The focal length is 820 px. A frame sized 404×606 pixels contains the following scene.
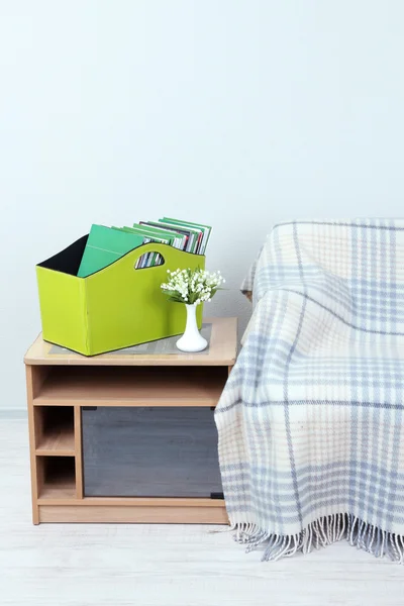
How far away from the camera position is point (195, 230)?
2068 millimetres

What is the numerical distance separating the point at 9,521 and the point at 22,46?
1.31m

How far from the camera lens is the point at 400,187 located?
2.43m

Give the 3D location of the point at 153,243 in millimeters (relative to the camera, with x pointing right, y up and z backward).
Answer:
(-116, 140, -1940)

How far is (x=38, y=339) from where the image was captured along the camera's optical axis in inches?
80.0

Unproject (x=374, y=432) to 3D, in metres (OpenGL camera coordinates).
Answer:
(0.38, -0.29, -1.80)

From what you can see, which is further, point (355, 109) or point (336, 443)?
point (355, 109)

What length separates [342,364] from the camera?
1.88 meters

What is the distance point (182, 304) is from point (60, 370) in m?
0.36

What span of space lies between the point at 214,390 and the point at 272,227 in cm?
59

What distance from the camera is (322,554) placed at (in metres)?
1.86

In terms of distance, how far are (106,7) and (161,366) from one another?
102 cm

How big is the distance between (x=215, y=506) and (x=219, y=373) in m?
0.34

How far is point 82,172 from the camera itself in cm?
243

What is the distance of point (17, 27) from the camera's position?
7.63 ft

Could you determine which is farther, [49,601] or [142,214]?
[142,214]

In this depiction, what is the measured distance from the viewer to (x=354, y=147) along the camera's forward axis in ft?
7.85

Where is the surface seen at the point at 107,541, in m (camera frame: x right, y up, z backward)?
(-0.22, -0.56, -1.91)

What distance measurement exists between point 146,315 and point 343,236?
1.93 feet

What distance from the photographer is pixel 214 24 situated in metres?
2.31
